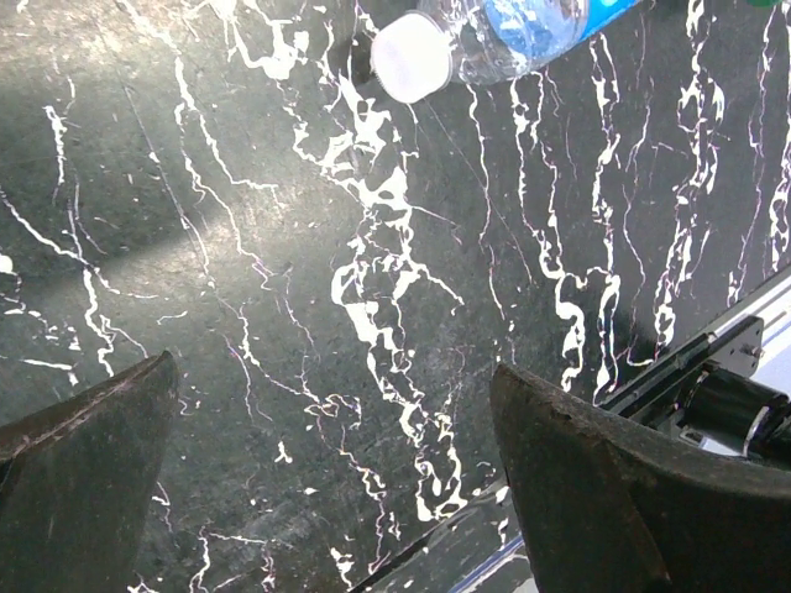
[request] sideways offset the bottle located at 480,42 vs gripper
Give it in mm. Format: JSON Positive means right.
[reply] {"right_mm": 57}
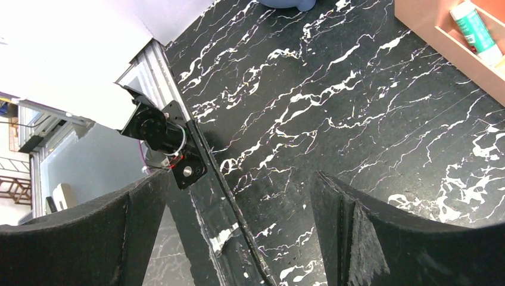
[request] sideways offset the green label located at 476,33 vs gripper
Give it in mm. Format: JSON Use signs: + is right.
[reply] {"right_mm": 266}
